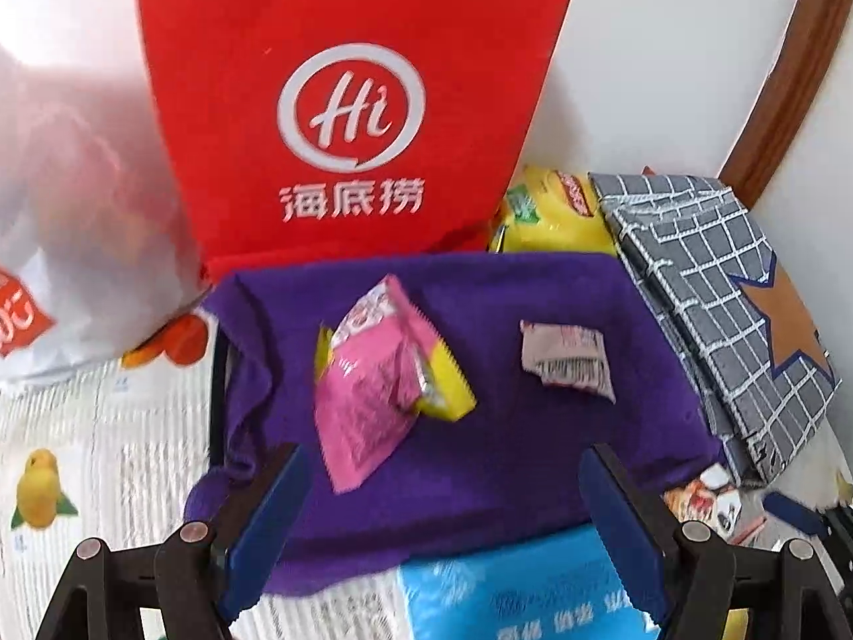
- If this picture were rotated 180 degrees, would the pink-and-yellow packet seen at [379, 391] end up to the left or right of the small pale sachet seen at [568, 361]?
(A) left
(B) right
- B
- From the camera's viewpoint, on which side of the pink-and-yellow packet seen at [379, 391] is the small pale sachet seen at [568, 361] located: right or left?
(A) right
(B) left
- A
